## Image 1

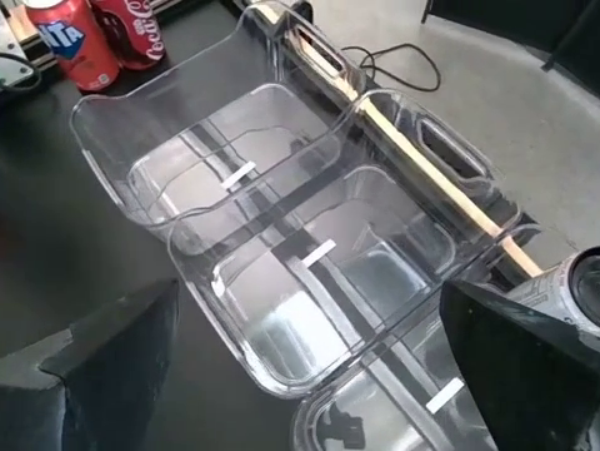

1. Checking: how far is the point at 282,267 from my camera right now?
Around 418 millimetres.
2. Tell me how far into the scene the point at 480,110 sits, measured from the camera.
That's 1573 millimetres.
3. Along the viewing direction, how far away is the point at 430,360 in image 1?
I'd estimate 380 millimetres.
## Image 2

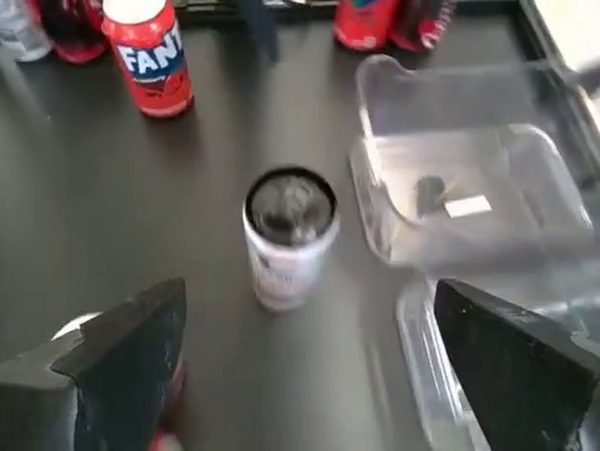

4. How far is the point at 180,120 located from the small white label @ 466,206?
About 322 millimetres.
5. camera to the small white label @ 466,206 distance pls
Depth: 430 millimetres.
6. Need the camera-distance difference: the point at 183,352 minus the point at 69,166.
Close to -68 millimetres.
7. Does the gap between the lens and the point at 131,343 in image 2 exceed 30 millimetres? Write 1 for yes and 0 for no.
1
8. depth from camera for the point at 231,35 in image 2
516 millimetres from the camera.
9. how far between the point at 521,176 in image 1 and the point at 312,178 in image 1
Around 1240 millimetres, point to point.
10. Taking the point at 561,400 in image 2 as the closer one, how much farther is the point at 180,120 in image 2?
The point at 180,120 in image 2 is 385 millimetres farther back.
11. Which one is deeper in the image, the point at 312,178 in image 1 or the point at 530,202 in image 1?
I think the point at 530,202 in image 1.
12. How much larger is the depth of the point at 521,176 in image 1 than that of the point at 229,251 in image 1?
My estimate is 1023 millimetres.
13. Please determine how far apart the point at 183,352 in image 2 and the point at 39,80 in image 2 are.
Around 371 millimetres, point to point.
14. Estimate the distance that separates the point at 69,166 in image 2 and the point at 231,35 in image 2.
I'd say 260 millimetres.
